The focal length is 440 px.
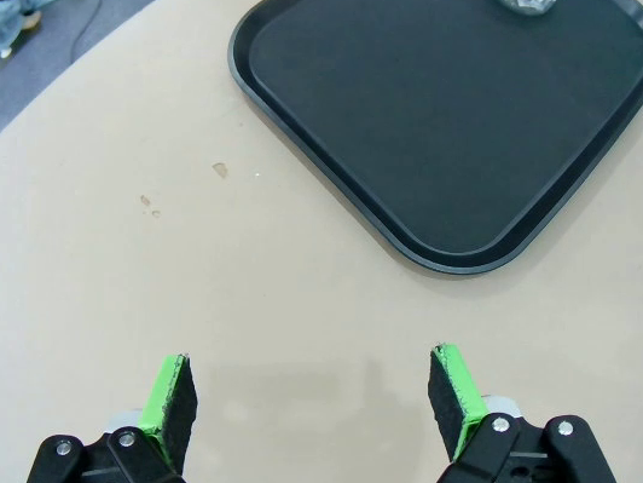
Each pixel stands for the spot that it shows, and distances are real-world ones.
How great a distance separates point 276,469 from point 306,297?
4.25 inches

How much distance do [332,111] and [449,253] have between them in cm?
12.1

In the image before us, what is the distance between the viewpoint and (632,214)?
0.26m

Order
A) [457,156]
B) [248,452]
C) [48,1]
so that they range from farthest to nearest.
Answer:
[48,1] > [457,156] > [248,452]

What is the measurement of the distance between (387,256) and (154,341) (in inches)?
6.21

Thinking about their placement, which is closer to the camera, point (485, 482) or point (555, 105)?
point (485, 482)

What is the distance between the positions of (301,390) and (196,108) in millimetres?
206

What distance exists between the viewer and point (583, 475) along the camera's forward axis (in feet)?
0.24

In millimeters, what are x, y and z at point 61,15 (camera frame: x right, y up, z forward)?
(-1067, 913, 1397)

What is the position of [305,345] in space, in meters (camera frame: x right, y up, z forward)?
(-0.010, -0.062, 0.257)

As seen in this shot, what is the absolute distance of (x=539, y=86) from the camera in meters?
0.28

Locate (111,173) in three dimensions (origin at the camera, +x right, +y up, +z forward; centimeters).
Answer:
(-15.3, 4.9, 29.3)

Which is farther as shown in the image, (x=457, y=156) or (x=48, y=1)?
(x=48, y=1)

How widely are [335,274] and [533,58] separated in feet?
0.73

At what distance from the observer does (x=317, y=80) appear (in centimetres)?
29.4

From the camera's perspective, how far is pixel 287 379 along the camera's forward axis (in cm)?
25.3

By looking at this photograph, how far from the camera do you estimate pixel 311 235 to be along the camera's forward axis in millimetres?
272

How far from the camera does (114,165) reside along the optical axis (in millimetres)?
294

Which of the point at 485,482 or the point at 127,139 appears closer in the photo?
the point at 485,482

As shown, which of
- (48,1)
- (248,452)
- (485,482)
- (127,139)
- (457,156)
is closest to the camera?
(485,482)

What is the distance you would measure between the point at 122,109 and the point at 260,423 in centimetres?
24.7

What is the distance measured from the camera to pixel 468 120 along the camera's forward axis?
11.03 inches

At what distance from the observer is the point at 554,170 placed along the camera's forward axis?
268 millimetres
